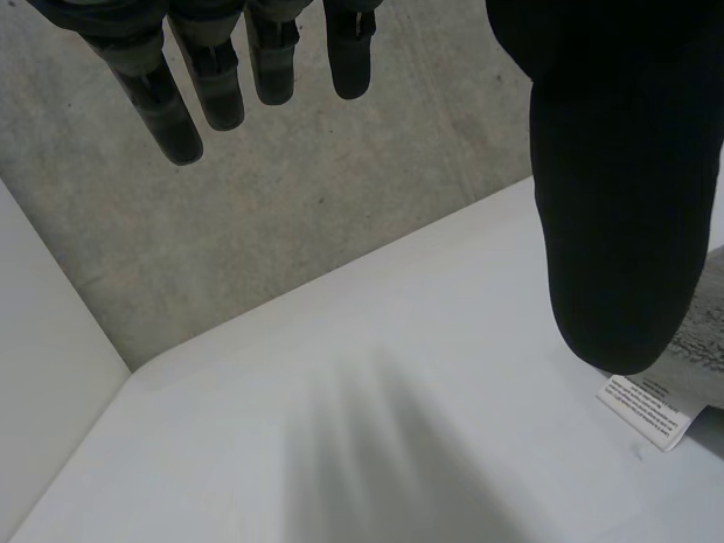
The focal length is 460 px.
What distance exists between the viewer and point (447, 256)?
0.532 metres

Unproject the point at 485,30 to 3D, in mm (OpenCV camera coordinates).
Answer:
(170, -332, 627)

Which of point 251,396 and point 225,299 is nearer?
point 251,396

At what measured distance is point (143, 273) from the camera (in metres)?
0.626

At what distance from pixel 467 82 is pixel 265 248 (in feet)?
1.199

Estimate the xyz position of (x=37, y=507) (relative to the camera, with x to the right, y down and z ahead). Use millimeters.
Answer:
(-275, 201, 389)

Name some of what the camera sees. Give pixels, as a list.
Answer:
- small white rectangular printed label (648, 412)

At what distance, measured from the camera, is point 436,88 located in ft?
2.072

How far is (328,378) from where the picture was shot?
408 mm

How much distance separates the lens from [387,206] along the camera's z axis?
2.151 ft

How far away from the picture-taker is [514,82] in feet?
2.126

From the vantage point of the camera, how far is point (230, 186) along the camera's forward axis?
619mm

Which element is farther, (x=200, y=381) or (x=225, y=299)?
(x=225, y=299)

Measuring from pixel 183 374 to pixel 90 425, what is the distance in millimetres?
108

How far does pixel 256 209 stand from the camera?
63.1 centimetres

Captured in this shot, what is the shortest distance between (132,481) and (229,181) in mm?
380

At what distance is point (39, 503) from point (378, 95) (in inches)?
22.80
